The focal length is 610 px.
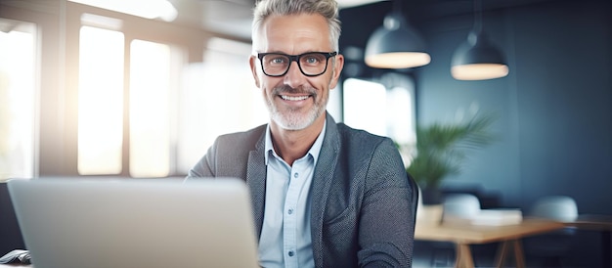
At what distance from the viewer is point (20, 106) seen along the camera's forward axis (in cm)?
492

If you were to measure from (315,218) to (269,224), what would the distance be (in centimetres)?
17

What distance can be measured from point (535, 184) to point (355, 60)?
2.76m

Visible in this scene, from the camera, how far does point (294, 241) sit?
171cm

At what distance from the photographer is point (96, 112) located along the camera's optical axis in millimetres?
5492

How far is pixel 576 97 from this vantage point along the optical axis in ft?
22.9

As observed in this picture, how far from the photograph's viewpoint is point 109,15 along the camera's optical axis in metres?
5.65

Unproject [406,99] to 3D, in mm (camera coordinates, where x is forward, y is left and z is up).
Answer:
(8242, -1349, 467)

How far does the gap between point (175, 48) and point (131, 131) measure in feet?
3.41

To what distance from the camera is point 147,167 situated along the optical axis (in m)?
6.04

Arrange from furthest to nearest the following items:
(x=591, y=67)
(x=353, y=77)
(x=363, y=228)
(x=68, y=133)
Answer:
1. (x=353, y=77)
2. (x=591, y=67)
3. (x=68, y=133)
4. (x=363, y=228)

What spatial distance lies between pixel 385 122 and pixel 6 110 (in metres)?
4.96

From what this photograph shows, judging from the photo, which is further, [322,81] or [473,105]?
[473,105]

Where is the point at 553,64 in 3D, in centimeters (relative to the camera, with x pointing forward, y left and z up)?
(712, -288, 81)

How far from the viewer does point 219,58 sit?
677cm

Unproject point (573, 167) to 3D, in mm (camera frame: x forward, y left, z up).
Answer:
(6988, -3052, -385)

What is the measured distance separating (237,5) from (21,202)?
19.4 feet

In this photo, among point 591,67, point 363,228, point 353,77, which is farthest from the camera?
point 353,77

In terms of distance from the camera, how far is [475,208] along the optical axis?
5.96m

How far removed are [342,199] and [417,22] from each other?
6.76 metres

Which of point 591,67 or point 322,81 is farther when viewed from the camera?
point 591,67

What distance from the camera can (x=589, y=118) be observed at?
6.89m

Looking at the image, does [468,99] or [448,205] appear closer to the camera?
[448,205]
